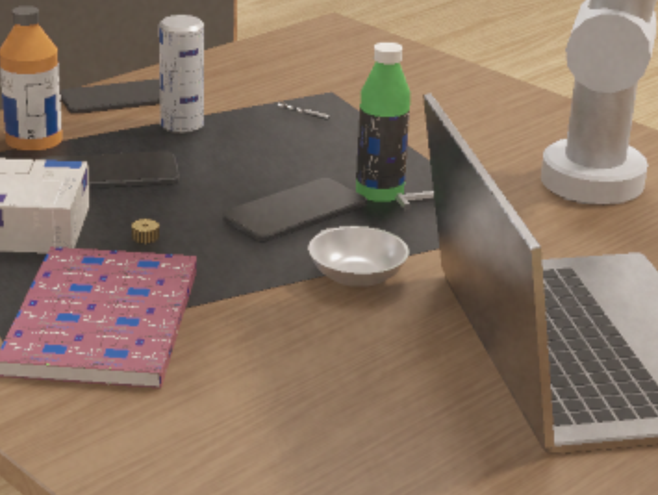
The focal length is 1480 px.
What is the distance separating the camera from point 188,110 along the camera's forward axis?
1.778 m

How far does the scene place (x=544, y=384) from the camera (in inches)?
47.29

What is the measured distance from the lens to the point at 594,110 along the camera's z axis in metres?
1.635

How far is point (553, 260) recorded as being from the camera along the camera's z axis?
151.8 centimetres

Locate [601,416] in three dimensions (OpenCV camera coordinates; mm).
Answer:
(231, 143, 1270)

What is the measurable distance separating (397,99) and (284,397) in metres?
0.432

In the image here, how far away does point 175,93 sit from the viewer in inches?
69.56

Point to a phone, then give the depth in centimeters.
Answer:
[112, 97], 187.0 centimeters

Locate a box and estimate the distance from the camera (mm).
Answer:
(30, 206), 1489 mm

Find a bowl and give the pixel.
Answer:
(358, 254)

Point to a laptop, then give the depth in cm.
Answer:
[597, 325], 140.5 cm

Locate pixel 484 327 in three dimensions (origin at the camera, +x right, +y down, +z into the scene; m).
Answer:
(0.142, 0.073, 1.362)

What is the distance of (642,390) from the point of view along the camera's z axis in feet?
4.299

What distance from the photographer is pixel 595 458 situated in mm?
1237

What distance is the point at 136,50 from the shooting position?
2.280 meters
